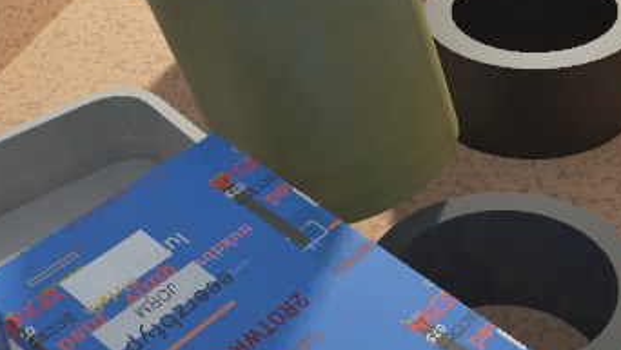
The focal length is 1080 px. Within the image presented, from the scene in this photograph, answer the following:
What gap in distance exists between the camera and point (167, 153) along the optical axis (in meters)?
0.488

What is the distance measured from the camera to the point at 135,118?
493mm

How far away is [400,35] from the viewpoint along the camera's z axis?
1.182 ft

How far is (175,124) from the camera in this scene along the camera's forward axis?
1.525ft

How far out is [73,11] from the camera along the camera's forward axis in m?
0.633

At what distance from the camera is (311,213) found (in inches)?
12.60

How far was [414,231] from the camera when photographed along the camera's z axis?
1.243ft
